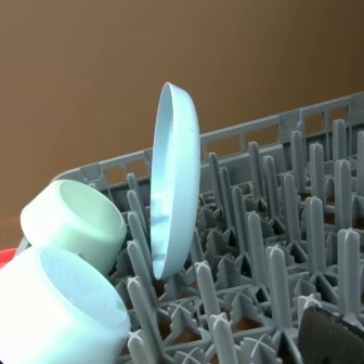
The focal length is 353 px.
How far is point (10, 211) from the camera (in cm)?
67.3
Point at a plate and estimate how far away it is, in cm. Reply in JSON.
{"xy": [172, 179], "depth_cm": 26.0}
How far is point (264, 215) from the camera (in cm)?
43.1
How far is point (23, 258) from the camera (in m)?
0.254
